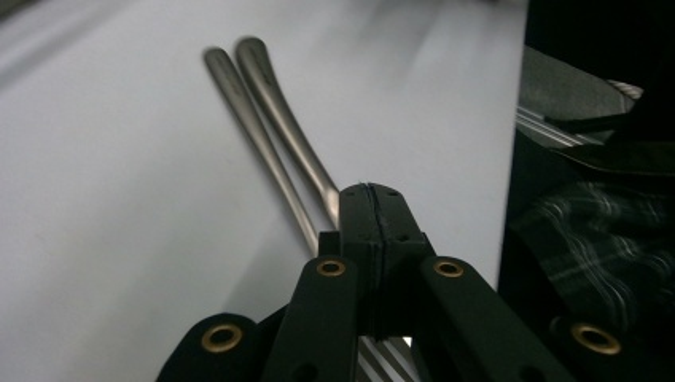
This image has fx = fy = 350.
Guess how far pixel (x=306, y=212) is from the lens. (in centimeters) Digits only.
14.8
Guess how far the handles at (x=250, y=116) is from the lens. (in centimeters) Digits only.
16.4
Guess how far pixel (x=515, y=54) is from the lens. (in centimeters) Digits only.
24.3
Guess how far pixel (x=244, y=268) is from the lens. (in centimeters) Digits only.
13.2
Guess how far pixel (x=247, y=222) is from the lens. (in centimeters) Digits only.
14.2
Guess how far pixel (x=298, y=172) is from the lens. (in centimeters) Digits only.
15.7
